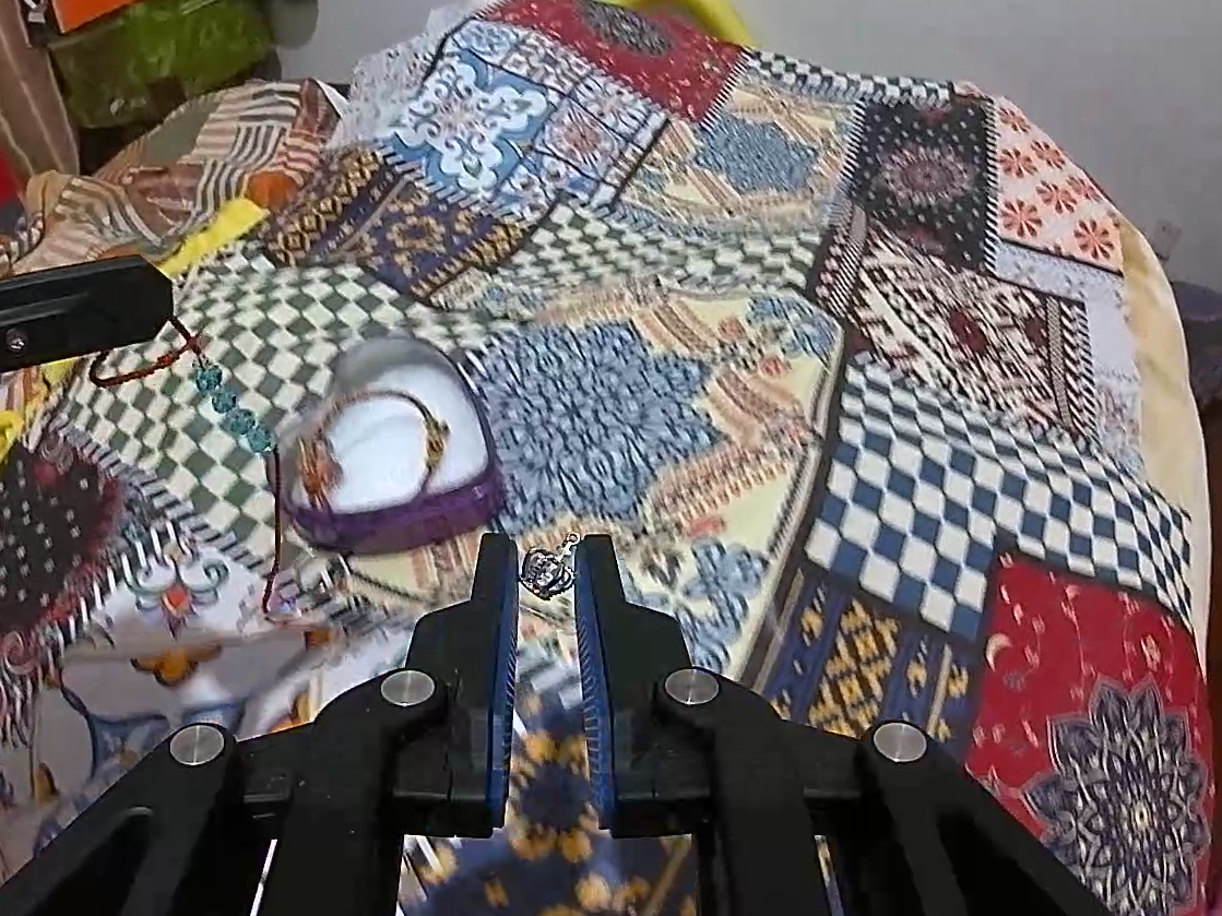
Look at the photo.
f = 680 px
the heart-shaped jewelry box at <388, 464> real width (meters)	0.094
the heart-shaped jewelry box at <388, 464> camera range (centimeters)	28.5
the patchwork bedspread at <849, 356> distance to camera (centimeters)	32.1
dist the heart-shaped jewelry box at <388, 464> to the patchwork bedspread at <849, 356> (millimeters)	233
